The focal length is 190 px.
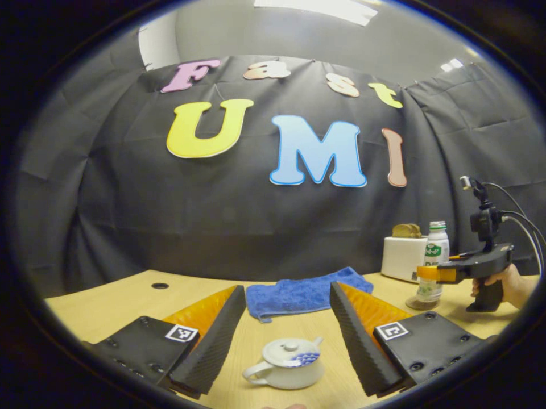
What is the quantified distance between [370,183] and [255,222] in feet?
1.532

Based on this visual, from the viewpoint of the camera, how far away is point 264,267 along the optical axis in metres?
0.588

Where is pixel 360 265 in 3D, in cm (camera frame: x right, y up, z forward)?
(32.4, -26.0, 59.5)

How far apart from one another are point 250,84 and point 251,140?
0.396 meters

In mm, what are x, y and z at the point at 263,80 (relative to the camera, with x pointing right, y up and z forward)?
(-62, 690, 705)

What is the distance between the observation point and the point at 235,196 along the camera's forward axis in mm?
589

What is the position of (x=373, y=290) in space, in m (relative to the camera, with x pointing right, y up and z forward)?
(0.299, -0.296, 0.434)

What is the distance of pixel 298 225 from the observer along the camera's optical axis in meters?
0.596

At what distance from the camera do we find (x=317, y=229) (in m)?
0.600

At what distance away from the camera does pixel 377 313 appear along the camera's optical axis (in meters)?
0.076

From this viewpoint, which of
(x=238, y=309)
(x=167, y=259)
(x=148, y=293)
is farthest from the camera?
(x=167, y=259)

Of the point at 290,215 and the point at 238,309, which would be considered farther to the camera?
the point at 290,215

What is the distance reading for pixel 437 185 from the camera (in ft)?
2.204

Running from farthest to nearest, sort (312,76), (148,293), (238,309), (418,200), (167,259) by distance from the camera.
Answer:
(312,76) > (418,200) > (167,259) > (148,293) > (238,309)

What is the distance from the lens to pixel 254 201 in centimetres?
59.3

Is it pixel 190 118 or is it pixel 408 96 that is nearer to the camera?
pixel 190 118

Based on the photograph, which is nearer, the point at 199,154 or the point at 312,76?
the point at 199,154

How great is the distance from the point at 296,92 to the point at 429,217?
3.057 feet

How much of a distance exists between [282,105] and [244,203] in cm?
49.6

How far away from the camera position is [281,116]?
655 mm

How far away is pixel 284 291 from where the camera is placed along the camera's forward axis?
44.5 cm

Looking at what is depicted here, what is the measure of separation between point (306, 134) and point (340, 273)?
58.2 centimetres

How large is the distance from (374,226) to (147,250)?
34.35 inches
